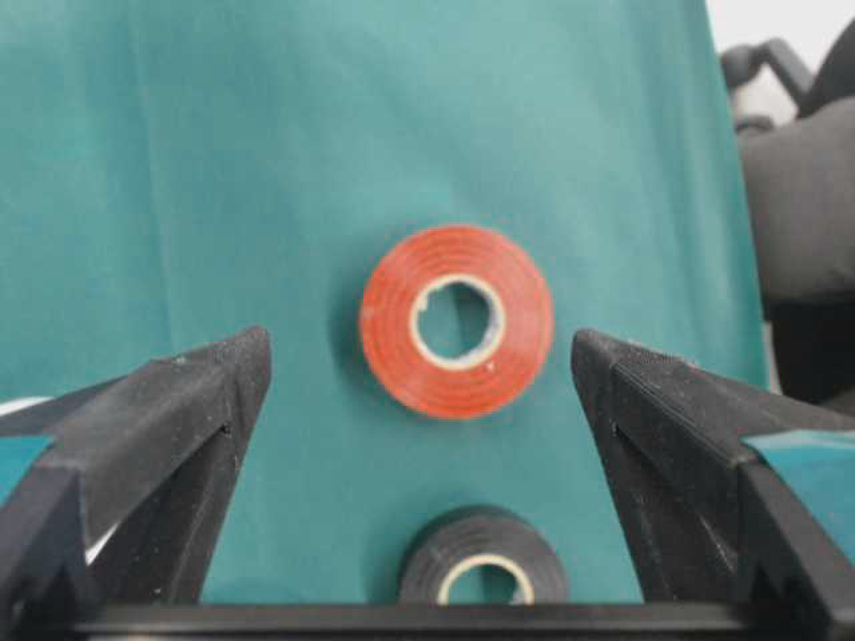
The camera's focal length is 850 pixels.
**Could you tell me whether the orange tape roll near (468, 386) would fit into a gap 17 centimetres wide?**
yes

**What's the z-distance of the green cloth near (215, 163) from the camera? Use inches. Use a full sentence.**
The range from the camera to the green cloth near (215, 163) is 13.3 inches.

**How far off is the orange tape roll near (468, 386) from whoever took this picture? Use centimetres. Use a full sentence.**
The depth of the orange tape roll near (468, 386) is 32.9 centimetres.

